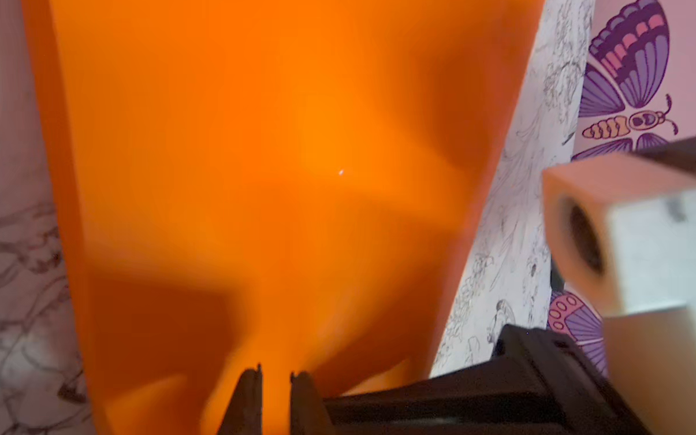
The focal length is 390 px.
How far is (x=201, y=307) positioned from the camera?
9.4cm

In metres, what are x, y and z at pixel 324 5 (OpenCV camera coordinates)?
(-0.005, -0.044, 0.082)

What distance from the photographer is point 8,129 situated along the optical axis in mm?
57

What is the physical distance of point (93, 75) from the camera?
61mm

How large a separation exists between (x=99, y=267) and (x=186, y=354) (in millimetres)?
33

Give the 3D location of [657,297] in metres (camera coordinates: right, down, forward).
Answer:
(0.067, 0.016, 0.103)

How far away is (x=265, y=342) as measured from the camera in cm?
11.5

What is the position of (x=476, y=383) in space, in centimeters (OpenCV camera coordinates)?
(4.0, 5.0, 14.6)

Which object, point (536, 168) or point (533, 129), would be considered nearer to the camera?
point (533, 129)

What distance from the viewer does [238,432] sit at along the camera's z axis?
7.4 centimetres

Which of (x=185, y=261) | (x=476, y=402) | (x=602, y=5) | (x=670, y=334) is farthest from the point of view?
(x=602, y=5)

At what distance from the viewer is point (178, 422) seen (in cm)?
9.9

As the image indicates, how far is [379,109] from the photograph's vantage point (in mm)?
107

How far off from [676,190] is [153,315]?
116 mm

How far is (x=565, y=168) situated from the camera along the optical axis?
11.6 cm

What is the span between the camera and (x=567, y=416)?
13.6 cm

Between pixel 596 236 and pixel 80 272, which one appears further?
pixel 596 236

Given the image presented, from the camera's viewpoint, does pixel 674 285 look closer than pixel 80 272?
No

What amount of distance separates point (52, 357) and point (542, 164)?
478 millimetres

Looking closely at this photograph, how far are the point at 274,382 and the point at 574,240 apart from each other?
0.305 ft

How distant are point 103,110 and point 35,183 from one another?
18mm

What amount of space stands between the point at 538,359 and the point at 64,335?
0.150 m

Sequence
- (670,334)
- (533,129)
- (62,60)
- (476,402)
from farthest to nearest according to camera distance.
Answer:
(533,129) → (476,402) → (670,334) → (62,60)
